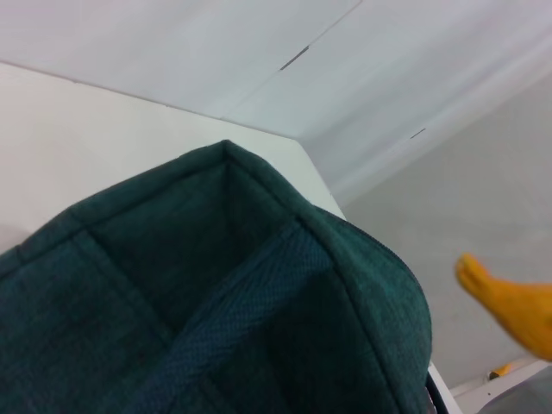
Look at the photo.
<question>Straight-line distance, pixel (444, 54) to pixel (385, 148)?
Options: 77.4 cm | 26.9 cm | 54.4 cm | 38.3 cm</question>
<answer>38.3 cm</answer>
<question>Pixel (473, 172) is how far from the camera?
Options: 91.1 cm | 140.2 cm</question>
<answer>140.2 cm</answer>
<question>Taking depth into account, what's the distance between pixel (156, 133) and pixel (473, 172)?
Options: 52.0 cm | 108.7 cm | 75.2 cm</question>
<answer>108.7 cm</answer>
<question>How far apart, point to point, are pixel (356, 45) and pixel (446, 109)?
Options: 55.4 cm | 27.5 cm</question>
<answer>55.4 cm</answer>
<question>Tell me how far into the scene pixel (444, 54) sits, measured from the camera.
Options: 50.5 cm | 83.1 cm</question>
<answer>83.1 cm</answer>
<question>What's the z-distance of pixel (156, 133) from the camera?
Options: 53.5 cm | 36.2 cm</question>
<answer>53.5 cm</answer>
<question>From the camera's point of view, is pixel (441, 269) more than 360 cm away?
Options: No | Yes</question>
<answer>No</answer>
